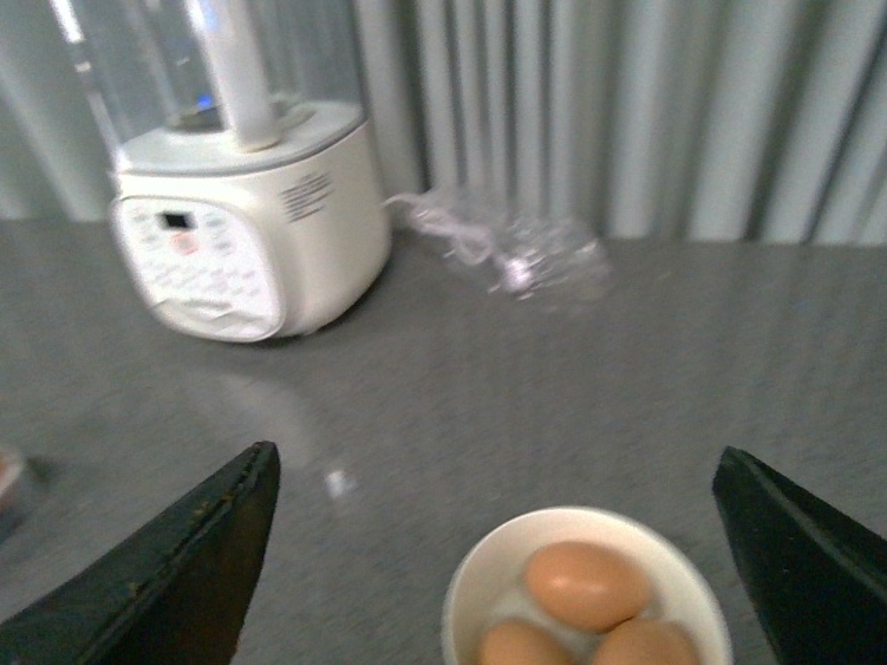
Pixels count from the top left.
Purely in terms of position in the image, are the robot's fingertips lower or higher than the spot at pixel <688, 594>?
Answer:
higher
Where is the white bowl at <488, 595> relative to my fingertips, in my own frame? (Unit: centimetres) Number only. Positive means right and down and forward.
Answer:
1.4, 17.7, 9.7
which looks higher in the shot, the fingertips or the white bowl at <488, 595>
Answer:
the fingertips
